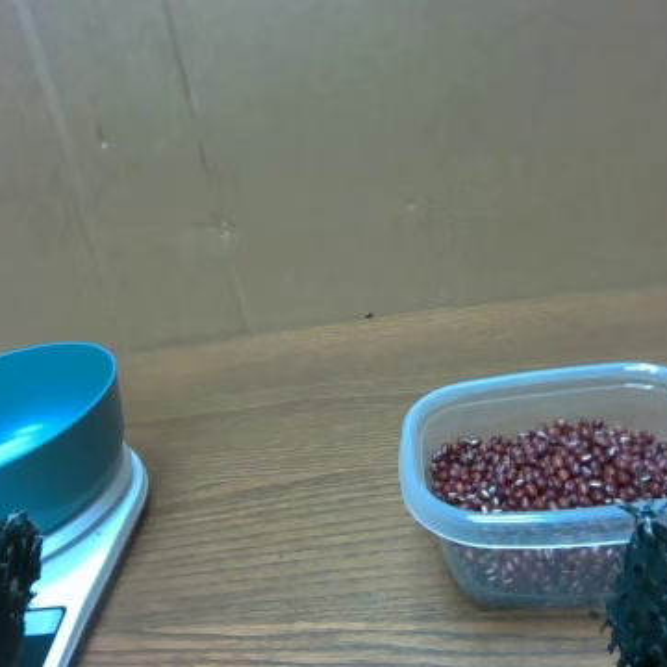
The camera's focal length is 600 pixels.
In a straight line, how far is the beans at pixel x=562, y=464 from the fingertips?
I estimate 24.7 centimetres.

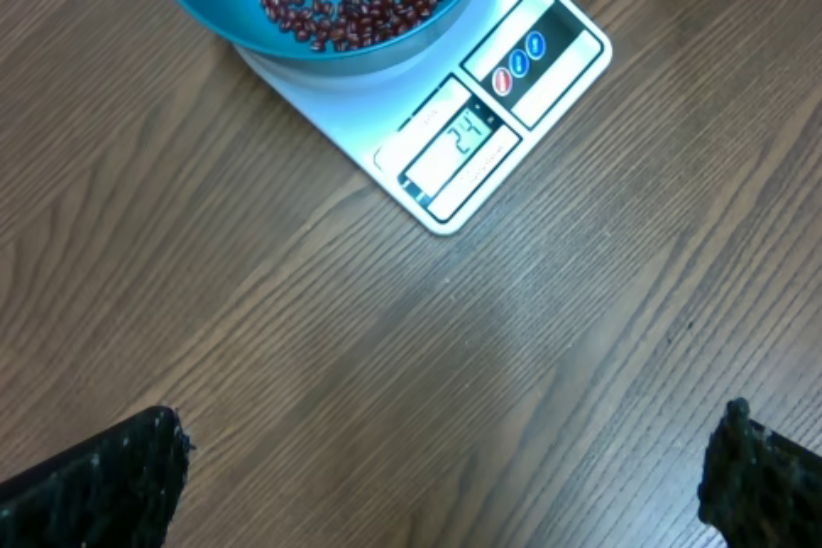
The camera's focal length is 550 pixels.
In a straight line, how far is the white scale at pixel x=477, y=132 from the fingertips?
I estimate 23.9 centimetres.

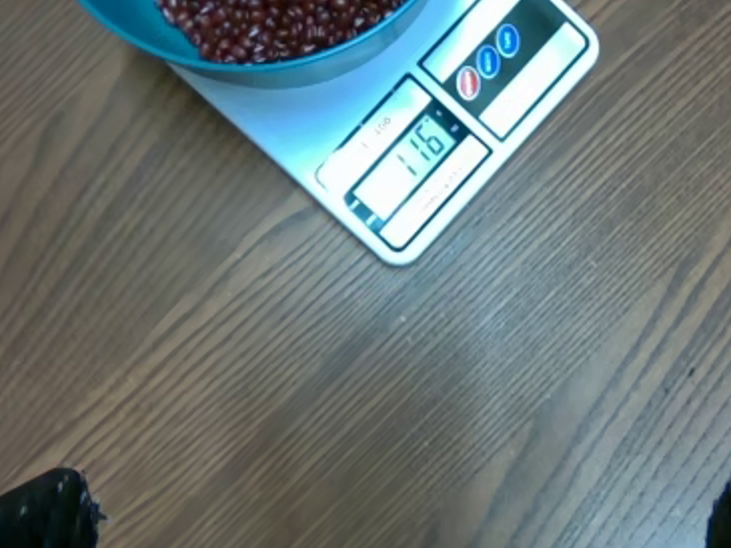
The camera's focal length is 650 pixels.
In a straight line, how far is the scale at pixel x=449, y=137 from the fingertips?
I estimate 24.0 centimetres.

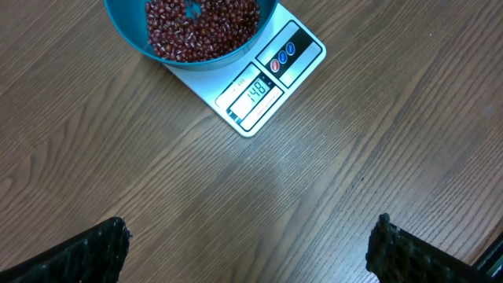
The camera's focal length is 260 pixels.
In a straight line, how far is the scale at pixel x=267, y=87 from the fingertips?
I estimate 24.0 centimetres.

